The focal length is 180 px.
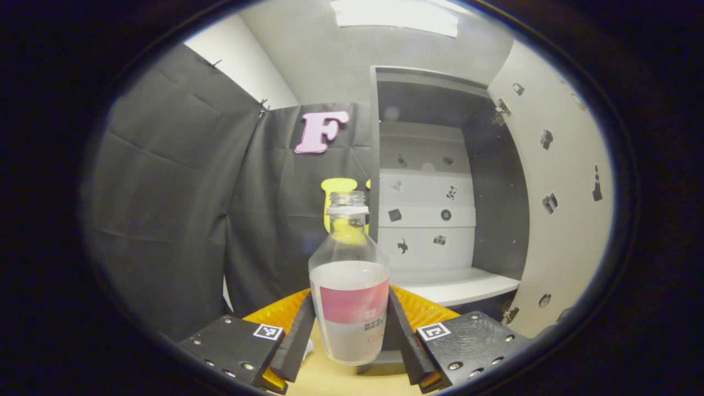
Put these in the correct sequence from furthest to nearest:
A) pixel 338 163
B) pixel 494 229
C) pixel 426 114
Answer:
1. pixel 338 163
2. pixel 426 114
3. pixel 494 229

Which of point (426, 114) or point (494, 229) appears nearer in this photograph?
point (494, 229)

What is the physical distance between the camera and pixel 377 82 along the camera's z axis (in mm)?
154

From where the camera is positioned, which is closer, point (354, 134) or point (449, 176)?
point (449, 176)

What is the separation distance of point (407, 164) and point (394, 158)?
20mm

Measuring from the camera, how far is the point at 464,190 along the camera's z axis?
0.685 feet

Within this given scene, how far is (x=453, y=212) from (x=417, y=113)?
0.17m

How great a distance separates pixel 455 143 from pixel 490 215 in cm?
13.7

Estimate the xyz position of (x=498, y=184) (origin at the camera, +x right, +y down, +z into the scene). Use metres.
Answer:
(0.168, -0.022, 0.149)

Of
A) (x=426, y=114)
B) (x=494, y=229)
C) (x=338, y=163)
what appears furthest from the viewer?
(x=338, y=163)

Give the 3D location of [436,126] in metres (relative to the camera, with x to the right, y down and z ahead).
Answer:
(0.137, -0.135, 0.234)

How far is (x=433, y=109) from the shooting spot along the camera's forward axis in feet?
0.63

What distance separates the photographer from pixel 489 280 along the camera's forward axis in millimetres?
124

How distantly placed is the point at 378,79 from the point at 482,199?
0.688 ft

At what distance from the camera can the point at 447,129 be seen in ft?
0.76

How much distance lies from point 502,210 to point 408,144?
0.16 meters

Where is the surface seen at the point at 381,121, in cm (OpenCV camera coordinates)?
(4.7, -14.1, 24.7)

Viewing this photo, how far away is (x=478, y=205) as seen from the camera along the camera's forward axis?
191 mm

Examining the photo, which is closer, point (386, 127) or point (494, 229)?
point (494, 229)

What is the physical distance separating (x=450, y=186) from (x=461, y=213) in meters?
0.04

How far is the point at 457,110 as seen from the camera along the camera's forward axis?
0.594 feet

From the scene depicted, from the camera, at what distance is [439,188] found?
0.21m

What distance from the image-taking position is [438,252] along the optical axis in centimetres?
19.8
